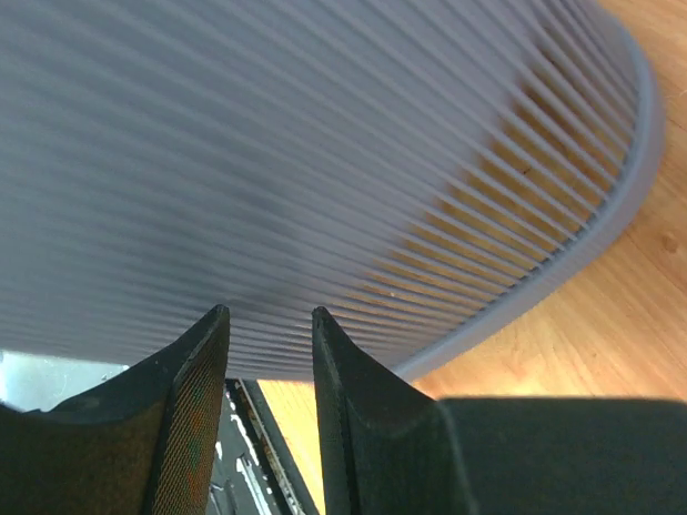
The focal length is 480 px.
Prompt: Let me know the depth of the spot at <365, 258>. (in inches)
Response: Looks like 5.9 inches.

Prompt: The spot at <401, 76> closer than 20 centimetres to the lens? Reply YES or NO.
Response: YES

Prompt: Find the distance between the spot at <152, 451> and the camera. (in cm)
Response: Around 6.4 centimetres.

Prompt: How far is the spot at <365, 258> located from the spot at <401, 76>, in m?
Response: It's about 0.056 metres.

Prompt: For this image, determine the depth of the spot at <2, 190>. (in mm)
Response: It's about 90 millimetres away.

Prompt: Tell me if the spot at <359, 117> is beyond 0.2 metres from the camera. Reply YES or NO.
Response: NO

